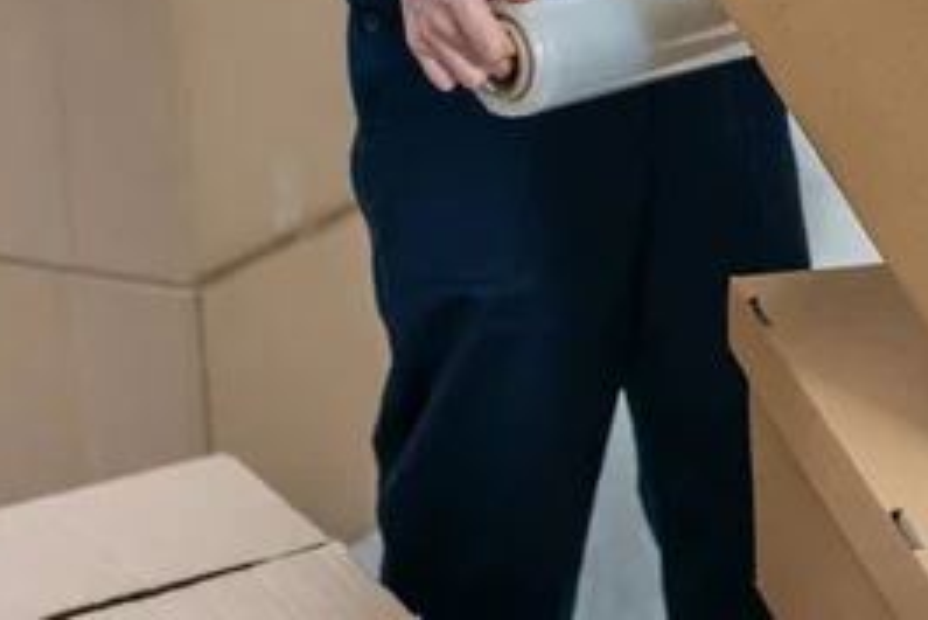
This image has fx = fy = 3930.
what depth is the stretch film roll located at (611, 36) at
(in m) Reply in plain English. Answer: The depth of the stretch film roll located at (611, 36) is 2.92 meters.
